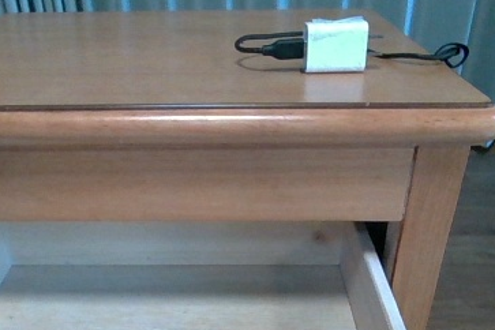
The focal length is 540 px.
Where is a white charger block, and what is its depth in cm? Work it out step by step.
Pixel: (336, 42)
Endpoints: (306, 44), (367, 44)
Size in the image = 367 - 306 = 61 px
Actual size ≈ 4.8 cm
Distance from the camera = focal length × actual size / size in the image = 540 × 4.8 / 61 = 42.5 cm
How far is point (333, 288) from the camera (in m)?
0.508
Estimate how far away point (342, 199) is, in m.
0.397
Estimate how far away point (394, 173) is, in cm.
38.4
